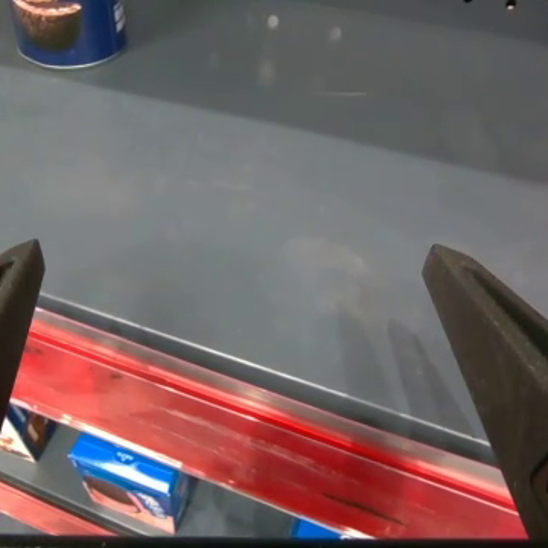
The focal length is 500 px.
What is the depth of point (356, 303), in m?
0.171
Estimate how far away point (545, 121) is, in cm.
24.0
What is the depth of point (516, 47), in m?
0.287
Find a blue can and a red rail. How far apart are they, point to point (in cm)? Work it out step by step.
Blue can: at (70, 32), depth ≈ 25.6 cm
Red rail: at (384, 487), depth ≈ 15.1 cm
Gap across the image ≈ 22.6 cm
Depth gap = 25.6 - 15.1 = 10.5 cm
Distance = sqrt(gap across the image^2 + depth gap^2) = sqrt(22.6^2 + 10.5^2) = 24.9 cm
